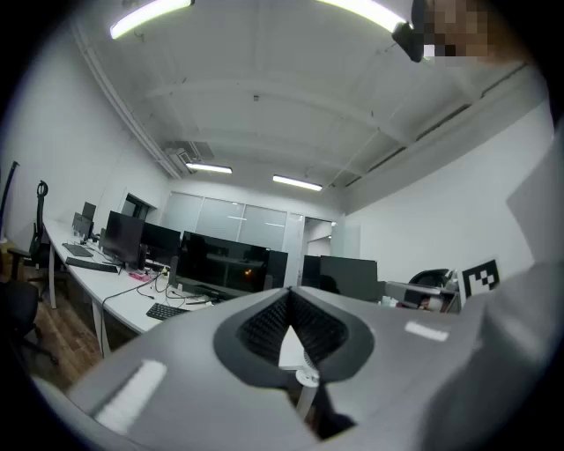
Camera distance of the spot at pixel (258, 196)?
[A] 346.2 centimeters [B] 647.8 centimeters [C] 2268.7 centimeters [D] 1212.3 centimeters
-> A
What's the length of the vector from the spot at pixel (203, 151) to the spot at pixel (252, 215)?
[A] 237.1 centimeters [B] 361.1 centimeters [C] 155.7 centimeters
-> A
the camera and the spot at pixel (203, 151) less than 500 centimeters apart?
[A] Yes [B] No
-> A
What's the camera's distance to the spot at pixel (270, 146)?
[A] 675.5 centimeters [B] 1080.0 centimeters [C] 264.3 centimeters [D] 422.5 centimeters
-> C
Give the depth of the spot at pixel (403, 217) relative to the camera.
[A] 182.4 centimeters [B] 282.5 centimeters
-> A
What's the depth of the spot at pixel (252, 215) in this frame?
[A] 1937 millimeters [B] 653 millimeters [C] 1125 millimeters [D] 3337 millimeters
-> D
